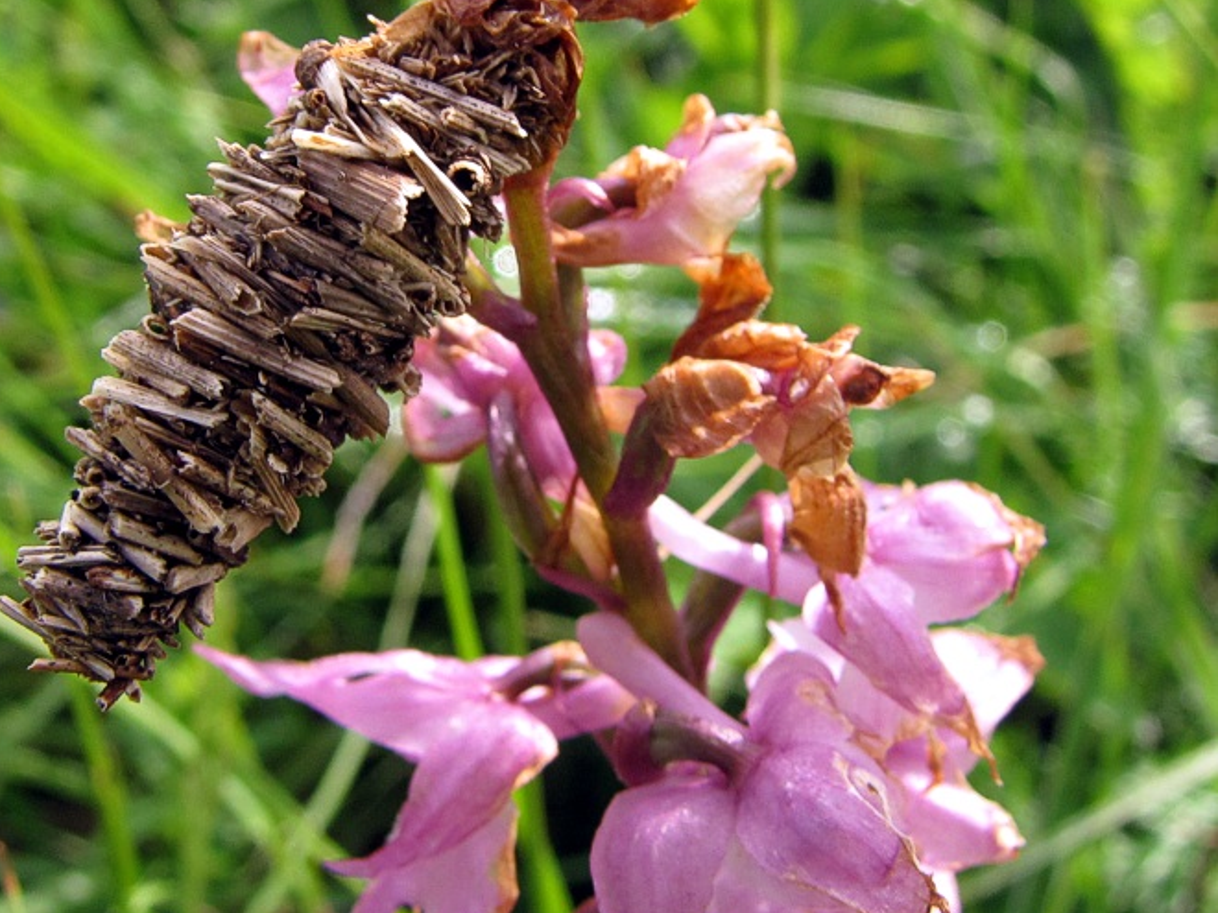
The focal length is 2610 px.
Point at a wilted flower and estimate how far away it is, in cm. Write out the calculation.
Position in the image: (672, 192)
Opposite edges: (556, 248), (787, 139)
Apparent size = √((787 − 556)² + (248 − 139)²) = 255 px
Real size ≈ 1.1 cm
Distance from the camera = focal length × real size ÷ apparent size = 2610 × 1.1 ÷ 255 = 11.3 cm
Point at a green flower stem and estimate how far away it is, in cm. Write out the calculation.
Position in the image: (584, 414)
Opposite edges: (510, 181), (680, 672)
Apparent size = √((680 − 510)² + (672 − 181)²) = 520 px
Real size ≈ 2.2 cm
Distance from the camera = focal length × real size ÷ apparent size = 2610 × 2.2 ÷ 520 = 11.0 cm
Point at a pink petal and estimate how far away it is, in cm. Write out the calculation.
Position in the image: (381, 690)
Opposite edges: (196, 650), (517, 712)
Apparent size = √((517 − 196)² + (712 − 650)²) = 327 px
Real size ≈ 1.4 cm
Distance from the camera = focal length × real size ÷ apparent size = 2610 × 1.4 ÷ 327 = 11.2 cm
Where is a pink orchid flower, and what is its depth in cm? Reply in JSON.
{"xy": [449, 779], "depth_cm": 10.9}
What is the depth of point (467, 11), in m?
0.101
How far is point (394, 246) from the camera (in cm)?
9.9
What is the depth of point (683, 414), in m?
0.106
